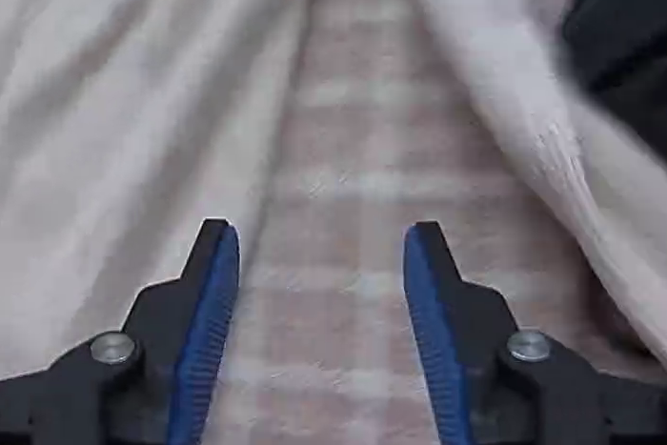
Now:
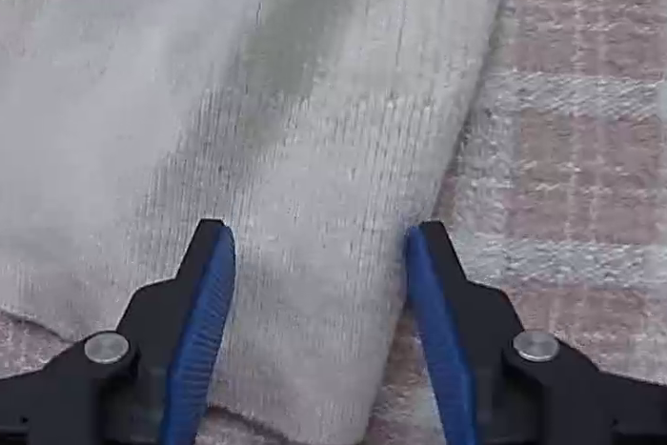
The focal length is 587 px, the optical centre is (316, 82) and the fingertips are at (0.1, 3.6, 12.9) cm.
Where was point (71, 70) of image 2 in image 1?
[21, 252]
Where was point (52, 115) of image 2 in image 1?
[4, 275]
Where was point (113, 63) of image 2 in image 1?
[46, 250]
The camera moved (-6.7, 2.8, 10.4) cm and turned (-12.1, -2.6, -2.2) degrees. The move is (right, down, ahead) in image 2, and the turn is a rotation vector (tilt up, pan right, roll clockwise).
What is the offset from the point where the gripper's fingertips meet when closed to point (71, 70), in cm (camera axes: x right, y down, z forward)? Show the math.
In image 1: (21, 252)
Lens distortion: too large to triangulate
Estimated depth ~ 14.9 cm
Right of the camera ~ -6.6 cm
Down from the camera ~ -0.3 cm
Offset = (right, down, depth) - fingertips = (-6.6, -0.3, 14.9) - (0.1, 3.6, 12.9) = (-6.7, -3.9, 2.0) cm
Between the fingers? no
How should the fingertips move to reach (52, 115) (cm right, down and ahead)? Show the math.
In image 1: (4, 275)
Lens distortion: too large to triangulate
Estimated depth ~ 14.7 cm
Right of the camera ~ -7.1 cm
Down from the camera ~ 0.9 cm
Offset = (right, down, depth) - fingertips = (-7.1, 0.9, 14.7) - (0.1, 3.6, 12.9) = (-7.2, -2.7, 1.8) cm
Between the fingers? no
